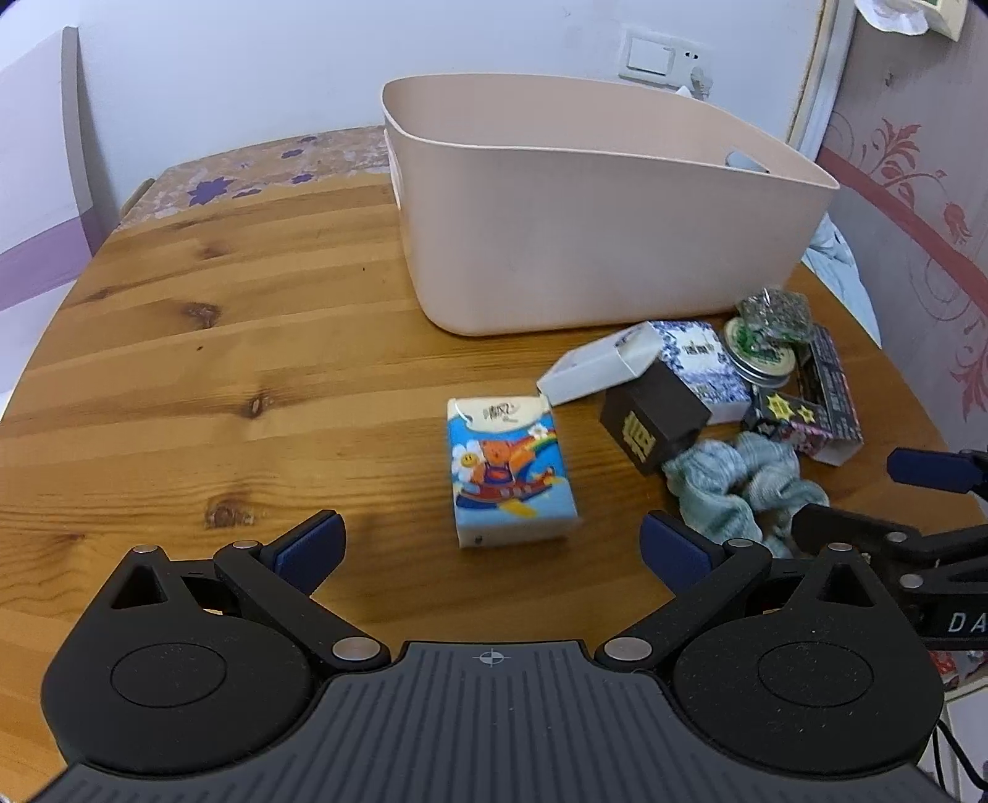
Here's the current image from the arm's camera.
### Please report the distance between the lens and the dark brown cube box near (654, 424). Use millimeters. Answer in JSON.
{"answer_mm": 192}

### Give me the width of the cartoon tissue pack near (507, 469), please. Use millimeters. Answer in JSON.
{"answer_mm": 46}

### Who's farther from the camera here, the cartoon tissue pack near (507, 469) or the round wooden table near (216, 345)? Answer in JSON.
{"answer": "round wooden table"}

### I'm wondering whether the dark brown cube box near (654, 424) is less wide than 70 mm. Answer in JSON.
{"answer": true}

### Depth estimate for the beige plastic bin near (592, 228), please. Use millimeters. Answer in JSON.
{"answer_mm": 202}

